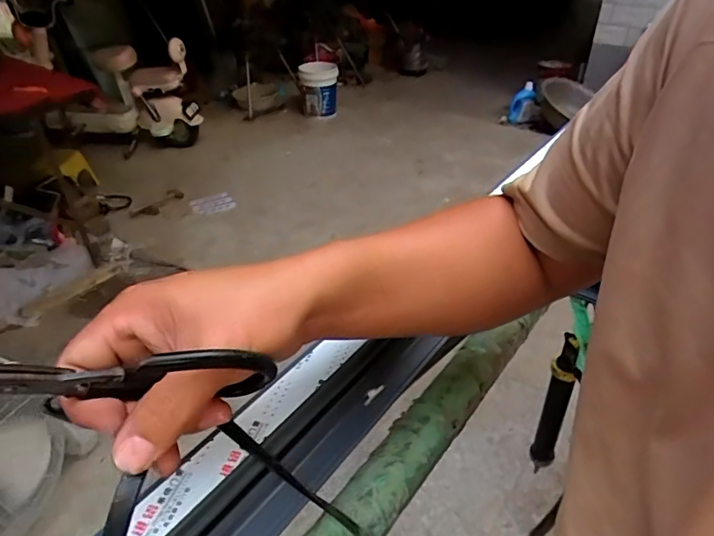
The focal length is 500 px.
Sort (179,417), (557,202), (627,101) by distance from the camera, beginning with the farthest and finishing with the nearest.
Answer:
1. (557,202)
2. (627,101)
3. (179,417)

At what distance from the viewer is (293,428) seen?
1.259 ft

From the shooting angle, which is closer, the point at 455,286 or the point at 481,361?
the point at 455,286

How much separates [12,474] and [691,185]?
1.668 meters

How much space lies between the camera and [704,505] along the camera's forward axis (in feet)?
0.746

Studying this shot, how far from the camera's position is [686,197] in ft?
0.860

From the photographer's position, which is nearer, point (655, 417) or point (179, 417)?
point (179, 417)

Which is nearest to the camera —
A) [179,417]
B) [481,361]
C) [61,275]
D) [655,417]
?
[179,417]

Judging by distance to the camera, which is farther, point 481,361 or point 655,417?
point 481,361

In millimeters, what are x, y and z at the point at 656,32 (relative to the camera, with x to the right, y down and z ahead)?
(178, -140, 297)

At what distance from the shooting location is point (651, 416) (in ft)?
0.922

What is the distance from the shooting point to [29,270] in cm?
240.1

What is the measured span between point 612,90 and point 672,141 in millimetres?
81

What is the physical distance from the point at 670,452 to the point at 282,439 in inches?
9.84

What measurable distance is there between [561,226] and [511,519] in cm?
142.7

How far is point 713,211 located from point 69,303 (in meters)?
2.616

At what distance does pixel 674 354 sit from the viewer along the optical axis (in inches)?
10.36

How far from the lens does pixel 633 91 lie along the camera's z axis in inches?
11.94

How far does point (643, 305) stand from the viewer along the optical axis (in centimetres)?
28.7

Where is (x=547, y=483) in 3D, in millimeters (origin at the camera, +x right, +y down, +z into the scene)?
(602, 682, 1579)

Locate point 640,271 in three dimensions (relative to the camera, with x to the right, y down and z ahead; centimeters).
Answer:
(16.5, 0.2, 29.2)

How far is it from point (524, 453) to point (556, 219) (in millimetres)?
1535

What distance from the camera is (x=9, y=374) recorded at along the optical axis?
0.201 m
